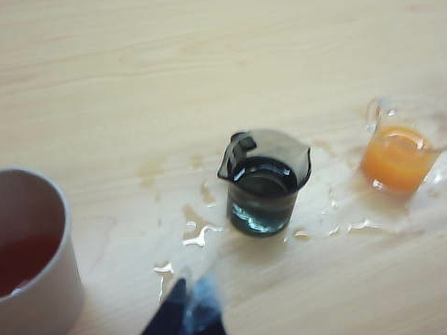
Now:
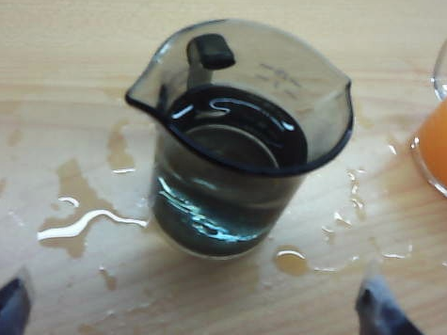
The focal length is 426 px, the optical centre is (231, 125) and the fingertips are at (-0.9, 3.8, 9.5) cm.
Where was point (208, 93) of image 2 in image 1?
[247, 162]
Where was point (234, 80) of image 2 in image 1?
[258, 154]
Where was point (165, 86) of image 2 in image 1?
[229, 164]
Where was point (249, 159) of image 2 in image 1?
[272, 189]
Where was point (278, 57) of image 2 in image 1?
[276, 141]
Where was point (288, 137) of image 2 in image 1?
[287, 176]
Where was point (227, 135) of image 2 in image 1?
[260, 180]
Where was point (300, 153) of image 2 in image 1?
[294, 182]
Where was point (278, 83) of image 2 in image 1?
[278, 152]
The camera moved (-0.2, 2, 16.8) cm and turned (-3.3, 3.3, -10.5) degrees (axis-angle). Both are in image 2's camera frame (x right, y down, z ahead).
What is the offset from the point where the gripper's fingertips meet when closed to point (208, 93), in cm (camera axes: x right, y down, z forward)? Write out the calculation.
Same point in image 1: (247, 162)
Lens distortion: small
With the camera's turn undone = (247, 162) rotated by (3.3, -3.3, 10.5) degrees = (218, 138)
Disparity in y = 138 - 93 = 45 px
Pixels from centre = 138 - 125 = 13 px
Depth = (focal length × move down - pixels from centre × move ahead) / disparity = (426 × 2 - 13 × 16.8) / 45 = (852 - 218.4) / 45 = 633.6 / 45 = 14.1 cm
Right of the camera = (x - centre x) × depth / focal length = (208 - 231) × 14.1 / 426 = -0.8 cm
Down from the camera = (y - centre y) × depth / focal length = (93 - 125) × 14.1 / 426 = -1.1 cm
From the fingertips = (right, down, depth) - fingertips = (-0.8, -1.1, 14.1) - (-0.9, 3.8, 9.5) = (0.1, -4.9, 4.6) cm
Between the fingers? no
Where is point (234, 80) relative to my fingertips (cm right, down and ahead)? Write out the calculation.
Same point in image 1: (258, 154)
Lens distortion: small
With the camera's turn undone = (258, 154) rotated by (3.3, -3.3, 10.5) degrees = (230, 132)
Disparity in y = 132 - 80 = 52 px
Pixels from centre = 132 - 125 = 7 px
Depth = (focal length × move down - pixels from centre × move ahead) / disparity = (426 × 2 - 7 × 16.8) / 52 = (852 - 117.6) / 52 = 734.4 / 52 = 14.1 cm
Right of the camera = (x - centre x) × depth / focal length = (234 - 231) × 14.1 / 426 = 0.1 cm
Down from the camera = (y - centre y) × depth / focal length = (80 - 125) × 14.1 / 426 = -1.5 cm
From the fingertips = (right, down, depth) - fingertips = (0.1, -1.5, 14.1) - (-0.9, 3.8, 9.5) = (1.0, -5.3, 4.6) cm
Between the fingers? no
